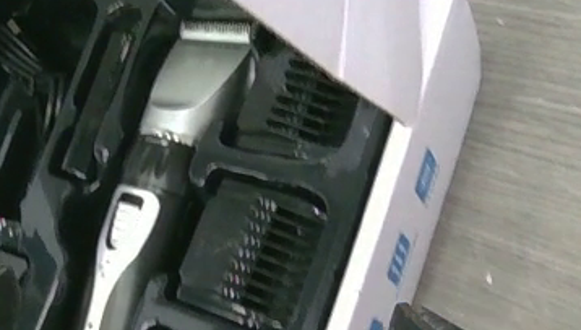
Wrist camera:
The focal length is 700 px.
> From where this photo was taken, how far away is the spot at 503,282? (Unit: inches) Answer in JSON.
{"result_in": 9.9}
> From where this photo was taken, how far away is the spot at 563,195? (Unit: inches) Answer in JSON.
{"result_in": 10.1}
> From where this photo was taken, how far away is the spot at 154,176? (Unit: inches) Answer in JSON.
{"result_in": 10.5}
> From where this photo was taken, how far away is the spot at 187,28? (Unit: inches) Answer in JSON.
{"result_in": 11.7}
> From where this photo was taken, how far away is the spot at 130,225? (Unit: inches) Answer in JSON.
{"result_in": 10.3}
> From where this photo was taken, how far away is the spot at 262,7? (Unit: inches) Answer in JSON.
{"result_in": 6.2}
